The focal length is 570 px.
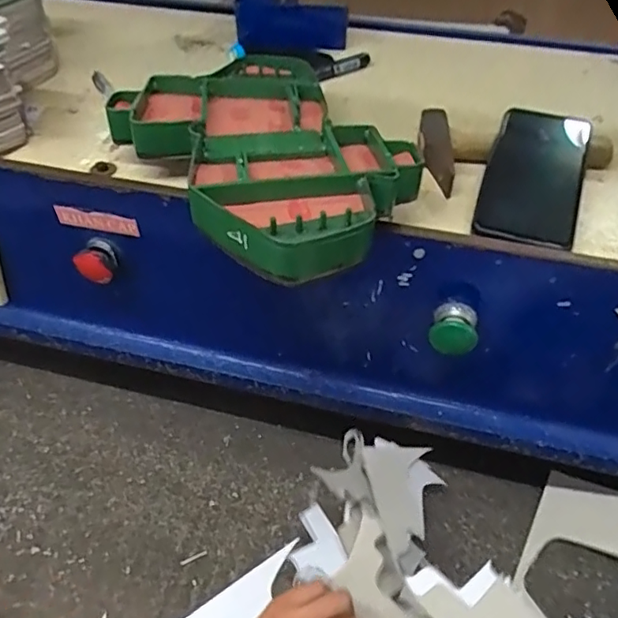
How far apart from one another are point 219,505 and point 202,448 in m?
0.074

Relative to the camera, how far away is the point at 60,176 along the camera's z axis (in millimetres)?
492

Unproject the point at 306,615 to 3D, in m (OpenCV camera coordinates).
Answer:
(-0.002, 0.235, 0.434)

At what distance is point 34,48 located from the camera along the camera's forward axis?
0.611 meters

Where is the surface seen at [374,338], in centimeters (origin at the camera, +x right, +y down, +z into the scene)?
(6.1, 2.8, 53.4)

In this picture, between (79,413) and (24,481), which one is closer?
(24,481)

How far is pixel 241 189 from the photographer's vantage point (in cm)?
38.5

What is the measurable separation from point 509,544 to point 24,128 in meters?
0.643

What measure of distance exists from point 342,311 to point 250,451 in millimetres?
242

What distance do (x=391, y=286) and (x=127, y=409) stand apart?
400mm

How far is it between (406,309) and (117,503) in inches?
15.17

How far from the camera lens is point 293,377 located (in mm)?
591

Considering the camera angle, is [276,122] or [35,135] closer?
[276,122]

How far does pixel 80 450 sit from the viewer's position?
66.5 centimetres

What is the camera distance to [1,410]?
0.702 metres

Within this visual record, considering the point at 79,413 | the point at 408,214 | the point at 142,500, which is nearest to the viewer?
the point at 408,214

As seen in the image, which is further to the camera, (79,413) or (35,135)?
(79,413)

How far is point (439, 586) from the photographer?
0.460 metres

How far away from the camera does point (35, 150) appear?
1.745 ft

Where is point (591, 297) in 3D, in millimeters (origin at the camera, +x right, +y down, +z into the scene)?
(215, -8, 439)

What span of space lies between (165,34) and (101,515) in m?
0.582

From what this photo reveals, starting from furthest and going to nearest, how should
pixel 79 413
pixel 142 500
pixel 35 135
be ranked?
pixel 79 413 → pixel 142 500 → pixel 35 135

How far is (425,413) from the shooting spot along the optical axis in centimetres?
56.3
